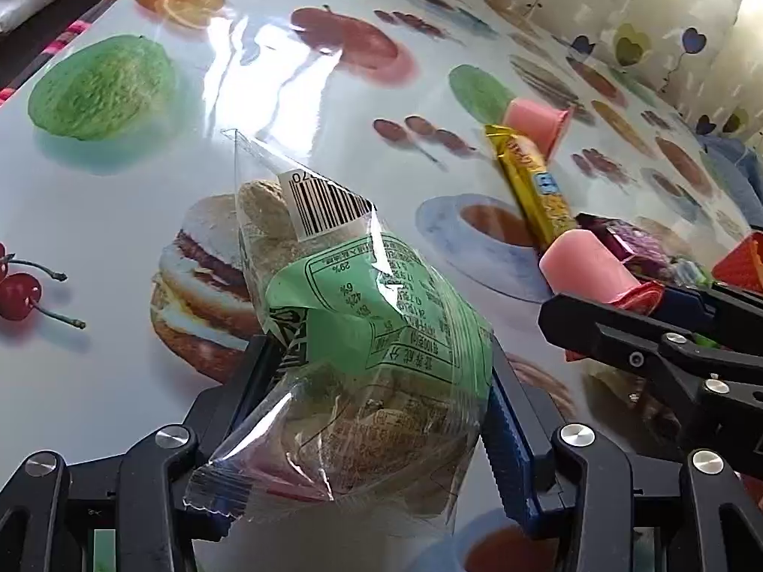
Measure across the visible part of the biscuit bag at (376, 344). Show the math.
Real size ≈ 4.9 cm
Edges: (264, 329), (491, 361)
Apparent size = √((491 - 264)² + (361 - 329)²) = 229 px
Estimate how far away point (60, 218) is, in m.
0.147
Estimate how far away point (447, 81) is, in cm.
33.2
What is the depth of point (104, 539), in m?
0.088
